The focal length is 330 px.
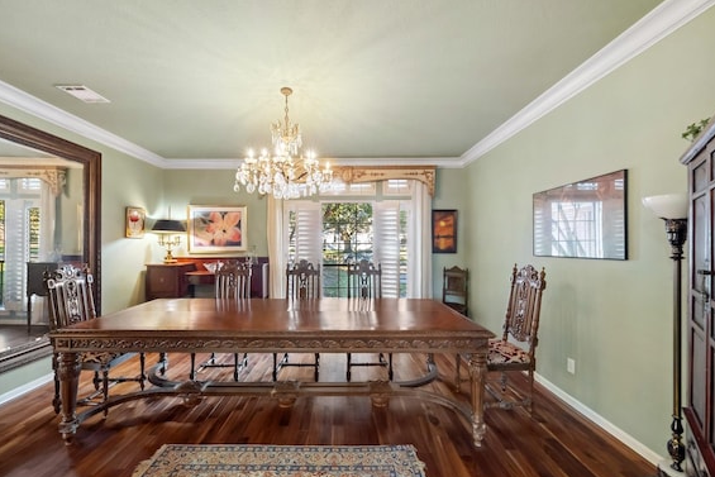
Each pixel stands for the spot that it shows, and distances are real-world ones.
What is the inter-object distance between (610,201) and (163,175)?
5.44 m

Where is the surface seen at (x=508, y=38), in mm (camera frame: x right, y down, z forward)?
(933, -1247, 2176)

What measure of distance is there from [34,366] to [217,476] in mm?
2480

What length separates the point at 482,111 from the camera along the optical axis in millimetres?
3374

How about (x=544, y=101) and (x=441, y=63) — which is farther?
(x=544, y=101)

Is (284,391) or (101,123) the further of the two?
(101,123)

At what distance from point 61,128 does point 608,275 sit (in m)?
4.99

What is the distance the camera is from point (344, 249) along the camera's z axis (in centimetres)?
518

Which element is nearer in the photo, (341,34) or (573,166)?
(341,34)

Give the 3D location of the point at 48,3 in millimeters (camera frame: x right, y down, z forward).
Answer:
(-1666, -1265, 1732)

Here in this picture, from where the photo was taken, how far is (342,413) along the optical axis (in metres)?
2.58

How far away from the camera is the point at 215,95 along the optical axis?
285 centimetres

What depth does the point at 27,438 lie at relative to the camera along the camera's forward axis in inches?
83.0

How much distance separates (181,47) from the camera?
215 cm

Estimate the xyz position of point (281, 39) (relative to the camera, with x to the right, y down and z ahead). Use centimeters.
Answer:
(-48, -125, 210)

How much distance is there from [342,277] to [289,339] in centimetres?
312

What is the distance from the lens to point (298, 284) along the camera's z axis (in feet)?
11.6

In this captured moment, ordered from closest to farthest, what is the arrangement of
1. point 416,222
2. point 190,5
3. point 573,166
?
point 190,5 → point 573,166 → point 416,222

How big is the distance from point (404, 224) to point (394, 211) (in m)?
0.25

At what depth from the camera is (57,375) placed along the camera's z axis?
223 centimetres

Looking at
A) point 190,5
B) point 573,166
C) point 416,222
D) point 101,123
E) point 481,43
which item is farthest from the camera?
point 416,222

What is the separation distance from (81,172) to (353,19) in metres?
3.39

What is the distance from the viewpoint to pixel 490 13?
194 cm
